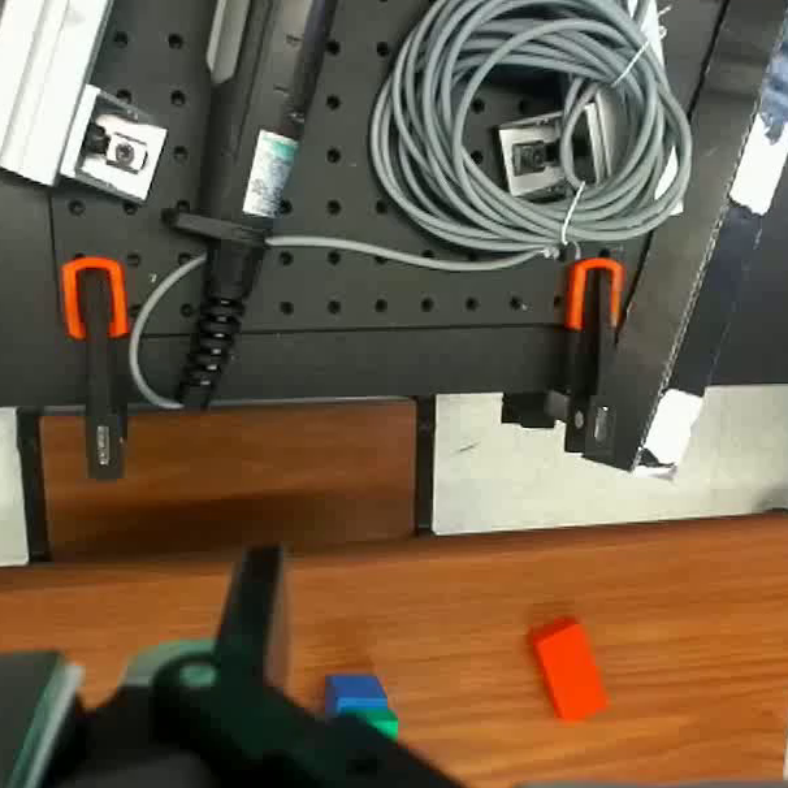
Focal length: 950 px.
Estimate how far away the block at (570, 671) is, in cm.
61.1
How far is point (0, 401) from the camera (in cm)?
49.0
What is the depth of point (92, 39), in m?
0.429
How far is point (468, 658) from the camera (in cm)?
57.7
